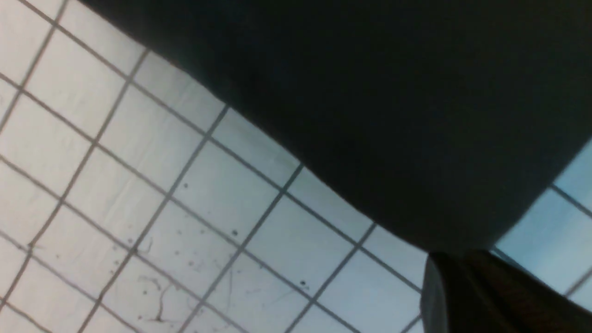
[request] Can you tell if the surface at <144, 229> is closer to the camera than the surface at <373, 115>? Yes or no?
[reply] No.
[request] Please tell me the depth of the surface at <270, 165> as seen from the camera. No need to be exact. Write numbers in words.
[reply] Twenty-two centimetres.
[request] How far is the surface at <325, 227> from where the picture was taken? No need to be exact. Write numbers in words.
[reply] Twenty-two centimetres.
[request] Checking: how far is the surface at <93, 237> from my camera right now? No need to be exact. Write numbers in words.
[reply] Twenty-four centimetres.
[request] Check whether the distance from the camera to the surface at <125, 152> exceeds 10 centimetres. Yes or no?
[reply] Yes.
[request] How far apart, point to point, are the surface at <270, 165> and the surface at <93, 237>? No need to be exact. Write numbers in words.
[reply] Eleven centimetres.
